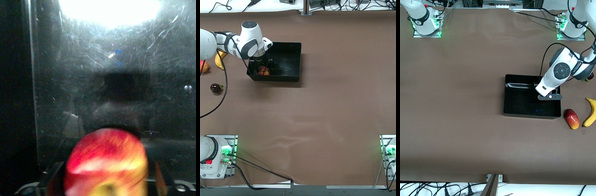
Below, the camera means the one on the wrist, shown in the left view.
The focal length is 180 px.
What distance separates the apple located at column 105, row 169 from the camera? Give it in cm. Approximately 13.4 centimetres
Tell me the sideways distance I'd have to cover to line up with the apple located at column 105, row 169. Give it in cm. 0.2 centimetres to the left
